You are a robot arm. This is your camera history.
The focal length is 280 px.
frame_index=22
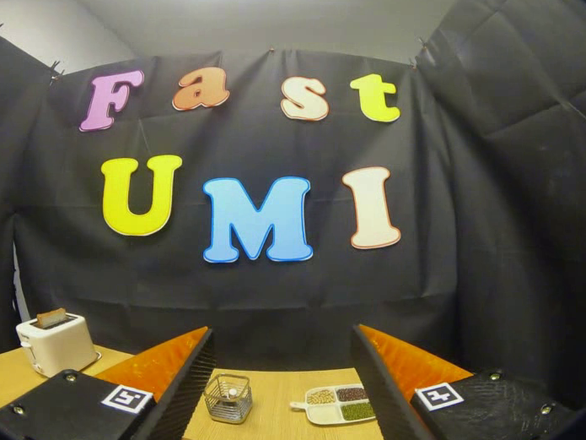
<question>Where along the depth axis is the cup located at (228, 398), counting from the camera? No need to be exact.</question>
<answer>That's 40cm.</answer>
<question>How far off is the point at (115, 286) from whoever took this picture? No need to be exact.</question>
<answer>It's roughly 76cm from the lens.</answer>
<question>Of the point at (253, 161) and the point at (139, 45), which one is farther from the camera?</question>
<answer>The point at (139, 45), it's more distant.</answer>
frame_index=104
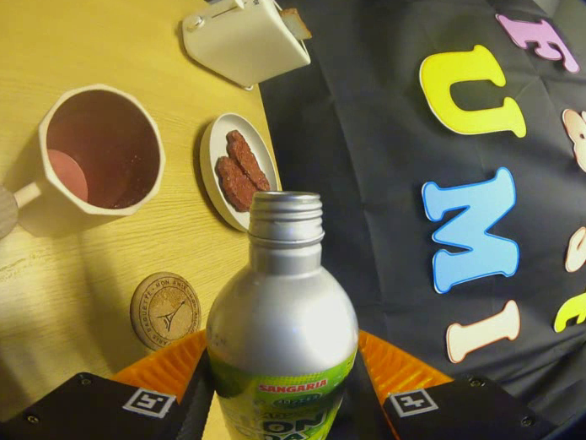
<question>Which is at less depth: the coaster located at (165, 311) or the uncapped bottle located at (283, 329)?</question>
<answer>That would be the uncapped bottle.</answer>
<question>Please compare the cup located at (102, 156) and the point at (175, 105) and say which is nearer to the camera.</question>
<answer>The cup located at (102, 156) is closer to the camera.</answer>
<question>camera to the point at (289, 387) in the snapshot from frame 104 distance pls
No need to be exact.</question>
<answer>Roughly 9cm from the viewpoint.</answer>
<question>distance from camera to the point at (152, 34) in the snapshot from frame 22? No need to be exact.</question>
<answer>Looks like 117cm.</answer>
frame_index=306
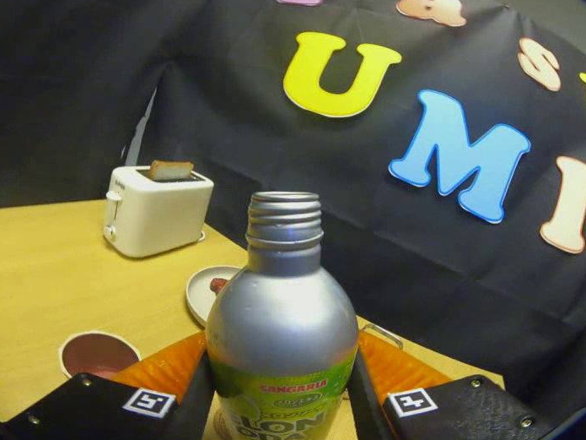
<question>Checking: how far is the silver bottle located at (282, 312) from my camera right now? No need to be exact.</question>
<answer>9cm.</answer>
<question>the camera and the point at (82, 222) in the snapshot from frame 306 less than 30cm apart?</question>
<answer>No.</answer>
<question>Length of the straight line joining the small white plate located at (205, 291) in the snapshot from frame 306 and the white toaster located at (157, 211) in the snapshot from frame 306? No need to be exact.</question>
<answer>The distance is about 19cm.</answer>
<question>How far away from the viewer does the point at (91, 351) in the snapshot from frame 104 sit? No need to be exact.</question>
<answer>It's 15cm away.</answer>
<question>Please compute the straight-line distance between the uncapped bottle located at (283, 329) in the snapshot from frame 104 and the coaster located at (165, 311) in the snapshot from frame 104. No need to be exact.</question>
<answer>Around 20cm, point to point.</answer>
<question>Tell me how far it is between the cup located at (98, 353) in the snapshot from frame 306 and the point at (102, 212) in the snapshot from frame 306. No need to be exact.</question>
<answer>I get 53cm.</answer>
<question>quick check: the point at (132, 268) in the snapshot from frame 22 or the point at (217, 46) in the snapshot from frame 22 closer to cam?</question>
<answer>the point at (132, 268) in the snapshot from frame 22</answer>
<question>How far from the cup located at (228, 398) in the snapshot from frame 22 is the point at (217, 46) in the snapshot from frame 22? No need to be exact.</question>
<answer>Somewhere around 158cm.</answer>
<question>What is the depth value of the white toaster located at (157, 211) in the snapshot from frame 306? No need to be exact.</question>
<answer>47cm.</answer>
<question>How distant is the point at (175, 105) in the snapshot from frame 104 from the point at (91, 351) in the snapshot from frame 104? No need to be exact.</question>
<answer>Roughly 34cm in a straight line.</answer>
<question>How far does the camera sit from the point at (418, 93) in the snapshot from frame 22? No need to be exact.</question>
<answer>The camera is 92cm from the point at (418, 93) in the snapshot from frame 22.</answer>
